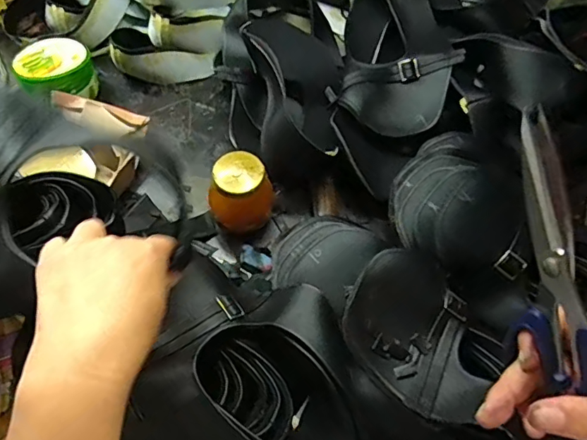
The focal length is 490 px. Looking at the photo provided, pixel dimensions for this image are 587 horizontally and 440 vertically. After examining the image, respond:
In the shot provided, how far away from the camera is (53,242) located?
306 mm

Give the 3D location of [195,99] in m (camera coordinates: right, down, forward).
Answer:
(-0.139, -0.170, 0.688)

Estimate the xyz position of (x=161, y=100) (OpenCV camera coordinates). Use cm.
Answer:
(-18.7, -17.0, 68.5)

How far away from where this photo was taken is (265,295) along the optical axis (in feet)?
1.528

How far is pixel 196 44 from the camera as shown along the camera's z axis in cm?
72.5

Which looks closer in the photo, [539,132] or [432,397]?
[539,132]

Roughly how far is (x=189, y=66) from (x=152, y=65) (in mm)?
52

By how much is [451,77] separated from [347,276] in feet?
1.019

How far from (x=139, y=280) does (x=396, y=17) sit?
1.830 feet

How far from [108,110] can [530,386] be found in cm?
52.8

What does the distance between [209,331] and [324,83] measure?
37.1cm

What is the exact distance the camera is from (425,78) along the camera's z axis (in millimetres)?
632

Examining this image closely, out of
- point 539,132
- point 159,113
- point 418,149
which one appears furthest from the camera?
point 159,113

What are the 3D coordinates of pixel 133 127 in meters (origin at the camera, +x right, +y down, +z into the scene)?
(-0.198, -0.115, 0.593)

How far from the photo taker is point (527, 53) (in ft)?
1.902

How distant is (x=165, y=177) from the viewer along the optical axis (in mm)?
617

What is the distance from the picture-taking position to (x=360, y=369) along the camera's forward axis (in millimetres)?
427

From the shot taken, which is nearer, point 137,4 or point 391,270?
point 391,270

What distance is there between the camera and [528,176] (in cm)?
27.7

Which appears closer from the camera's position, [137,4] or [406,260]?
[406,260]

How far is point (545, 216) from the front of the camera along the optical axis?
276mm

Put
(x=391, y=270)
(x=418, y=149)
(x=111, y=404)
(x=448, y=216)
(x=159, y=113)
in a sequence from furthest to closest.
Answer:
(x=159, y=113), (x=418, y=149), (x=448, y=216), (x=391, y=270), (x=111, y=404)

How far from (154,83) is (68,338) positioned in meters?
0.526
